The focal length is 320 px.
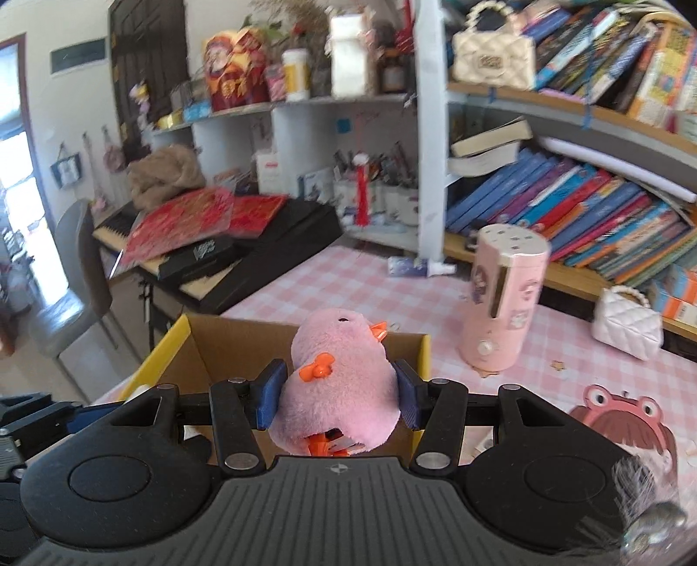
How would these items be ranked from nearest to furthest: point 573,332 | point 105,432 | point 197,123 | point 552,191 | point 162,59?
point 105,432 → point 573,332 → point 552,191 → point 197,123 → point 162,59

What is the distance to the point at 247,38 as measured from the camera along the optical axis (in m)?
0.62

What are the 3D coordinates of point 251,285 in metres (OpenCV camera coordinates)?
(-0.148, -0.008, 0.544)

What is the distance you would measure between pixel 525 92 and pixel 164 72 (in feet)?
5.39

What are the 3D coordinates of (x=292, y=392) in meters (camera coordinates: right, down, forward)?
(-0.016, 0.036, 0.110)

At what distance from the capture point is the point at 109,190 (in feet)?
6.12

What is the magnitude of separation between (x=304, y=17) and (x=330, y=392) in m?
0.78

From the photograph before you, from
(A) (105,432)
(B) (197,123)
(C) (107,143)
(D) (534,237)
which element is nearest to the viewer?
(A) (105,432)

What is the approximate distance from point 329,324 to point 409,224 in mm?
626

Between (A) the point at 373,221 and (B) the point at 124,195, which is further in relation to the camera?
(B) the point at 124,195

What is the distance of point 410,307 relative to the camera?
47.9 cm

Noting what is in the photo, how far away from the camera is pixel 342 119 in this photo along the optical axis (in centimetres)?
83.3

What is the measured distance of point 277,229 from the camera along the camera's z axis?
0.63 m

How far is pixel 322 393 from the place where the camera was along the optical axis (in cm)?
10.6

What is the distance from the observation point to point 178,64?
1113 mm

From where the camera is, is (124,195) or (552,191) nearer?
(552,191)

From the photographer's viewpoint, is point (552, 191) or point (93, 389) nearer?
point (552, 191)

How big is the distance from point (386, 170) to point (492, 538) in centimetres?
76.2

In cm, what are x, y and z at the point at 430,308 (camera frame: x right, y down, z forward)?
(13.8, 2.7, 47.2)

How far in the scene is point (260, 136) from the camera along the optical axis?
3.407 ft

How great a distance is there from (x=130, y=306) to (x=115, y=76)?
1.65m

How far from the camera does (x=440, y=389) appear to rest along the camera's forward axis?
0.09 metres

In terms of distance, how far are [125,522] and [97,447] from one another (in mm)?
24
